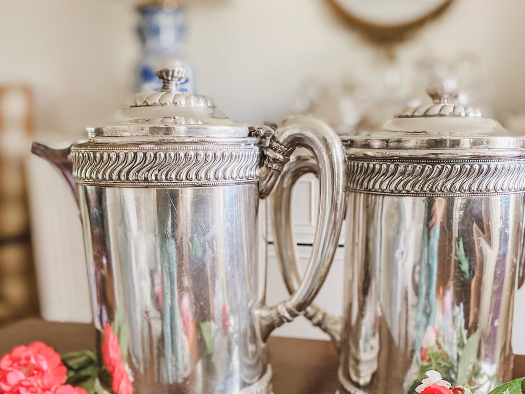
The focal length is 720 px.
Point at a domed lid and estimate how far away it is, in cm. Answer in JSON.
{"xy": [441, 128], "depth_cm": 43.3}
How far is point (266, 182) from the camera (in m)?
0.47
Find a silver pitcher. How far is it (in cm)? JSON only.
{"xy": [189, 262], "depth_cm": 43.6}
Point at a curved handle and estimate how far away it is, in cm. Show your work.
Location: (326, 207)
Edges: (299, 313), (313, 120)
Apparent span = sqrt((313 - 299)**2 + (313 - 120)**2) = 194 px
Physical span ~ 12.2 cm
Depth = focal length * physical span / apparent span = 720 * 12.2 / 194 = 45.3 cm
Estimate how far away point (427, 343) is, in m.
0.44
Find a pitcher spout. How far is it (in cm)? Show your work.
Location: (58, 163)
Edges: (36, 141), (79, 205)
Apparent span = sqrt((79 - 36)**2 + (205 - 141)**2) = 77 px
Physical span ~ 5.3 cm
Depth = focal length * physical span / apparent span = 720 * 5.3 / 77 = 49.6 cm
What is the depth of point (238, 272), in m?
0.45
